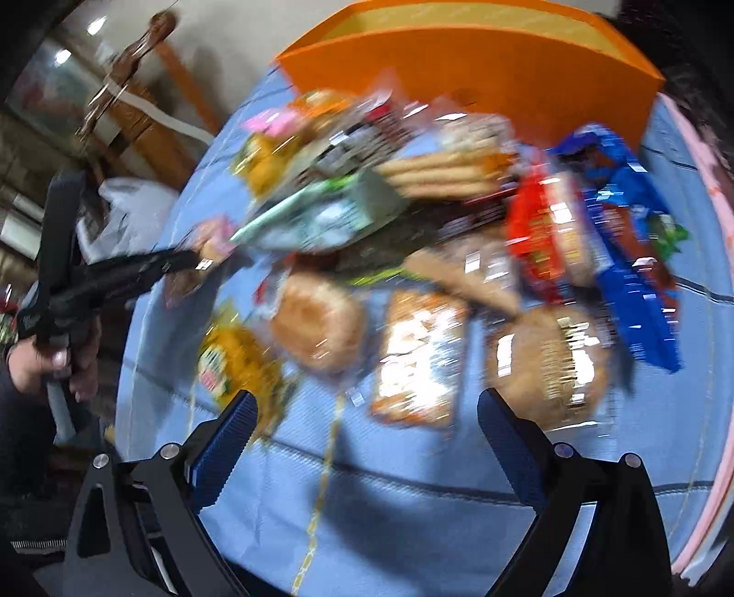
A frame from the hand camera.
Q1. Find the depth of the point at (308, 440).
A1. Roughly 19 centimeters.

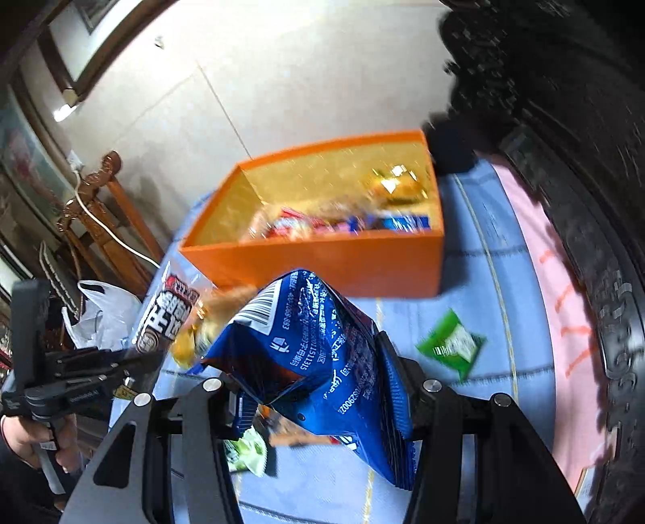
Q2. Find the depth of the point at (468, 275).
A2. Roughly 27 centimeters.

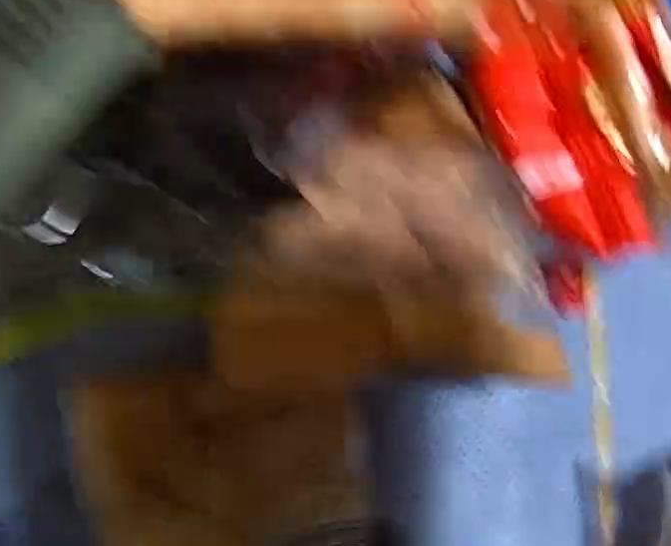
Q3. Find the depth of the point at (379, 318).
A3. Roughly 8 centimeters.

